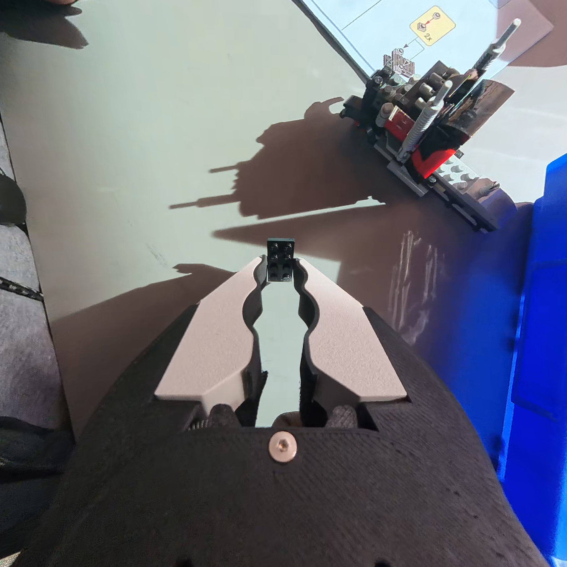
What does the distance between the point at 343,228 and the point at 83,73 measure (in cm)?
23.3

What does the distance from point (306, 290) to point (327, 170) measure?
111 millimetres

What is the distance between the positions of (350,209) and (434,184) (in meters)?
0.055

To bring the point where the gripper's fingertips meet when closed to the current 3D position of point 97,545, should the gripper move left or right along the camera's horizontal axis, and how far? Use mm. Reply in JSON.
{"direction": "left", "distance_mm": 28}

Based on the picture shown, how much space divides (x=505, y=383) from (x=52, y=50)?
0.413 m

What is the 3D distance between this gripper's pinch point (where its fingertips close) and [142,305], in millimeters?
106

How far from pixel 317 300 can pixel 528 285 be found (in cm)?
13.3

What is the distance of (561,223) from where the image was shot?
12.7cm

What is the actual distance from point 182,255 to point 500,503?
18.2 centimetres

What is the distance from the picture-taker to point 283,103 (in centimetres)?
17.7

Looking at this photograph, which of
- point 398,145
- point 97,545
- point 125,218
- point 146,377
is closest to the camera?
point 97,545

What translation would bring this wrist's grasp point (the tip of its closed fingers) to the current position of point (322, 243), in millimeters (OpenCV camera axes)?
(29, -14, 17)

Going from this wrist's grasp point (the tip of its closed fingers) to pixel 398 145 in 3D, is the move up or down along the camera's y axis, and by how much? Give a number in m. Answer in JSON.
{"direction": "up", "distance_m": 0.075}

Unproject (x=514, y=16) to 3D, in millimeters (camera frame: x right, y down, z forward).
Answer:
(169, -195, 174)

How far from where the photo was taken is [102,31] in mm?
185

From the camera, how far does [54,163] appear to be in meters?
0.179

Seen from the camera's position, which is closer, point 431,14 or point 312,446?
point 312,446

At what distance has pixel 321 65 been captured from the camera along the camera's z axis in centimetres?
17.8

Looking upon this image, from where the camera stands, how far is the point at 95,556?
0.122 ft

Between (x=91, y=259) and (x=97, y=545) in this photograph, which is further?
(x=91, y=259)

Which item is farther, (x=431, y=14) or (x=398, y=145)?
(x=431, y=14)

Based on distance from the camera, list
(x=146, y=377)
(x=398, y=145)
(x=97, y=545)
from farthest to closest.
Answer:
(x=398, y=145)
(x=146, y=377)
(x=97, y=545)

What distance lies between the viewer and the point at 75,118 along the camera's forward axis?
18.1 cm

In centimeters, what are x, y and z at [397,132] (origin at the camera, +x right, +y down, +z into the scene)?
(6.9, -9.2, 14.5)

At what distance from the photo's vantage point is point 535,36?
172 millimetres

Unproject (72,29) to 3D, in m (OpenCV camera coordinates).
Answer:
(-0.165, -0.199, 0.186)

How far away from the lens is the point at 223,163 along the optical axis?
0.176 metres
